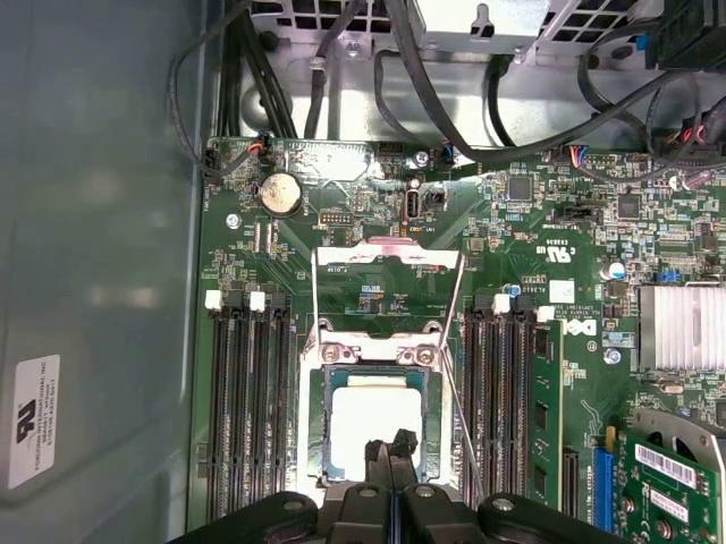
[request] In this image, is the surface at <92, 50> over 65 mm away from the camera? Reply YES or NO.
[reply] YES.
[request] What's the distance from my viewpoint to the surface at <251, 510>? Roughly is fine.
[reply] Approximately 10 cm.
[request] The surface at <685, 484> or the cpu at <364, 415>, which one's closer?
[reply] The surface at <685, 484>.
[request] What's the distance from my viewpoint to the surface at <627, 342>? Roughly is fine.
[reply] Approximately 23 cm.
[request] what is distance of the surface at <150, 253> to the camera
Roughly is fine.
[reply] Approximately 18 cm.
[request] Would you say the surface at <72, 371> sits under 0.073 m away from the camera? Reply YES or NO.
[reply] NO.
